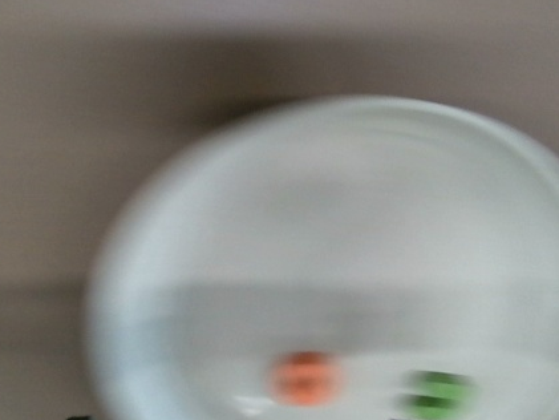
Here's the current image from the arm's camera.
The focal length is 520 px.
<question>what's the real distance pixel (195, 241) to the beige plate at (384, 189)
Use inches. Roughly is fine. Just the number.</question>
<answer>3</answer>
<question>How far would I have to move to get from pixel (438, 92) to pixel (529, 363) in a straight line in inches? Roughly is fine. Just the number.</question>
<answer>5</answer>
<question>What's the depth of pixel (486, 210) in this frame in inches? Roughly is fine. Just the number.</question>
<answer>8</answer>
<question>What's the camera depth reading for the beige plate at (384, 189) in inches? Roughly is fine. Just the number.</question>
<answer>8</answer>
